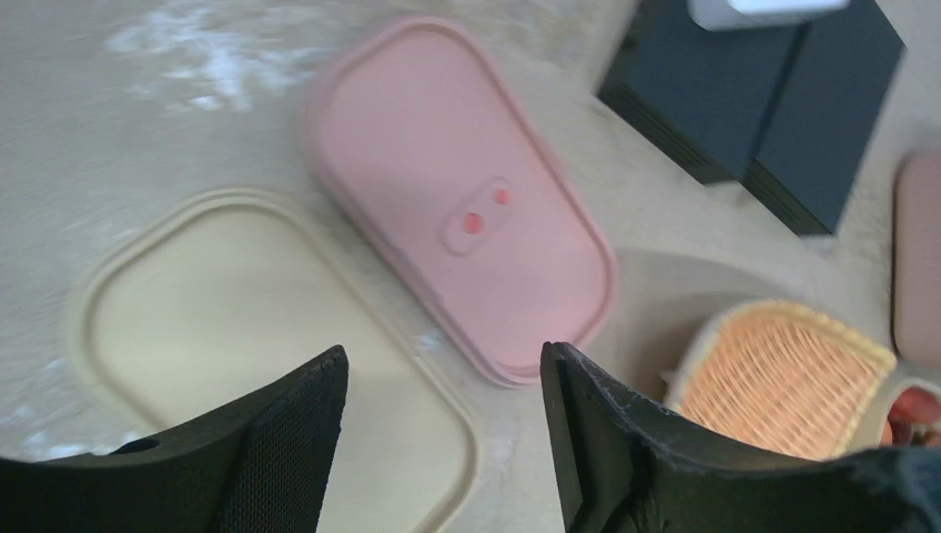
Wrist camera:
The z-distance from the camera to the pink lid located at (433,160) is 22 centimeters.
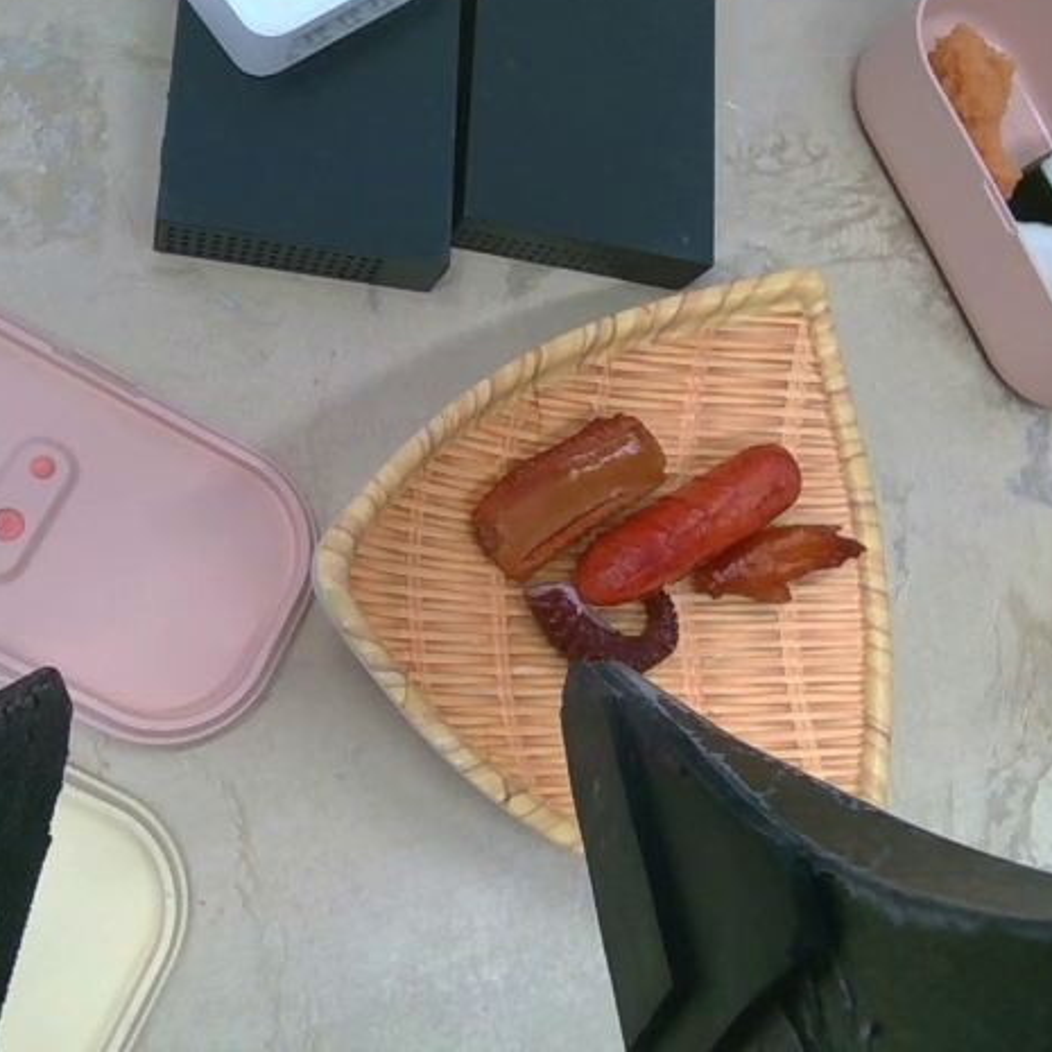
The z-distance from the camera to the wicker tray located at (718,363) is 36 centimeters.
